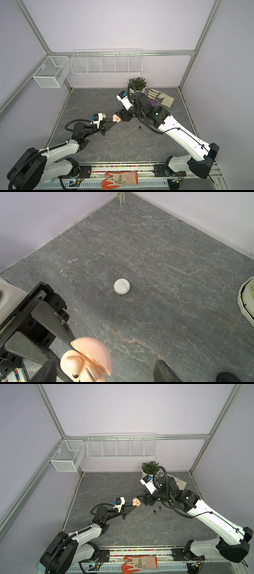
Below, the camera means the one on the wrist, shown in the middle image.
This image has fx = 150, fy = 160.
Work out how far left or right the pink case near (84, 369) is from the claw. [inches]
Left 0.7 inches
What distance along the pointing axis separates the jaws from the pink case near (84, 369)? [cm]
2.9 centimeters
